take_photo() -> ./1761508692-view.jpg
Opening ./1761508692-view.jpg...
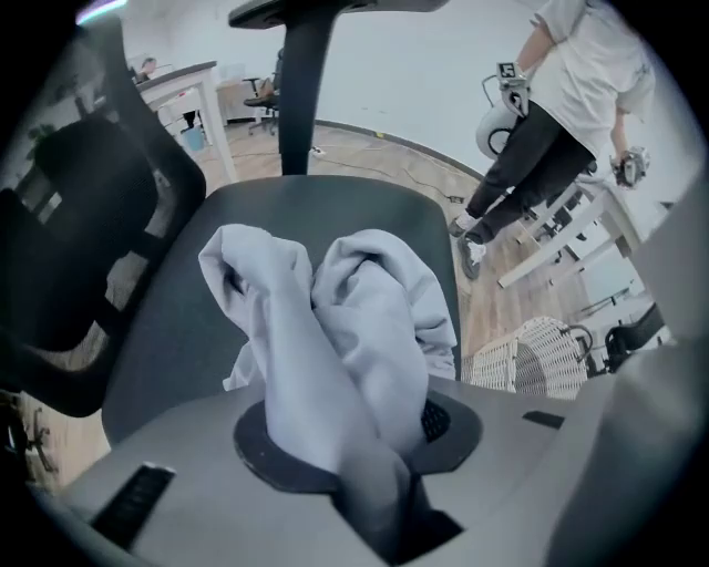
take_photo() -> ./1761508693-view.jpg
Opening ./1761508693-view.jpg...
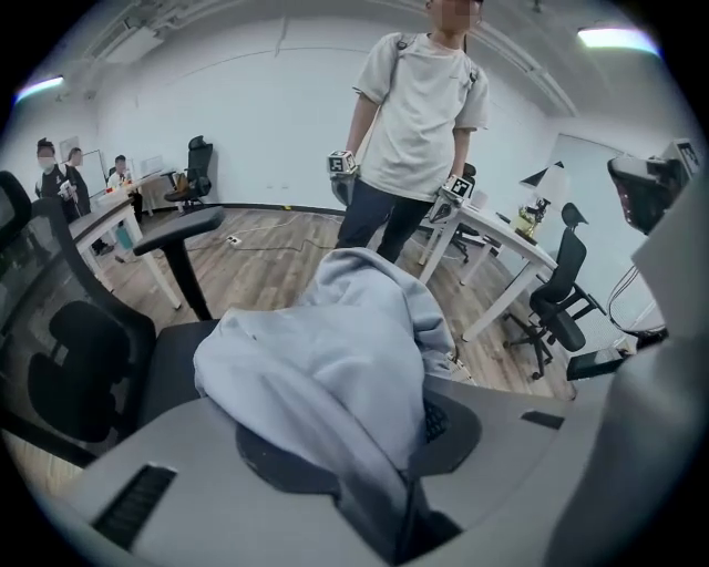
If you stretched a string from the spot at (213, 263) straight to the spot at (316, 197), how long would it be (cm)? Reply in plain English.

Around 148.9cm, point to point.

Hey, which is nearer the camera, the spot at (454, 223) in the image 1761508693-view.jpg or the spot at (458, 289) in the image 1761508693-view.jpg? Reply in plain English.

The spot at (454, 223) in the image 1761508693-view.jpg sits closer.

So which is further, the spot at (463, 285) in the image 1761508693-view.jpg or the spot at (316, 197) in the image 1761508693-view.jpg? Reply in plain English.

The spot at (316, 197) in the image 1761508693-view.jpg is further.

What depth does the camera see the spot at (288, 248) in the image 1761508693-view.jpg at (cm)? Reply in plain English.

I'd say 148.7cm.

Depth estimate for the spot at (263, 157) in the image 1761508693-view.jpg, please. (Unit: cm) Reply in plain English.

Its depth is about 164.3cm.

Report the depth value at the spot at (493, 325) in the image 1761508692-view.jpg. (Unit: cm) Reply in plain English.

About 67.9cm.

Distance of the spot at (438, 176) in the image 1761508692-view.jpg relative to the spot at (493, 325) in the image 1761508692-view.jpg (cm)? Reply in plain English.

The distance is about 138.6cm.

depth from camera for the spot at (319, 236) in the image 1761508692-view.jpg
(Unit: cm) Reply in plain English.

Approximately 18.4cm.

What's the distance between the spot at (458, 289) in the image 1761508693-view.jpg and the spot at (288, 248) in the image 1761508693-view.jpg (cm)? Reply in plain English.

Best guess: 166.8cm.

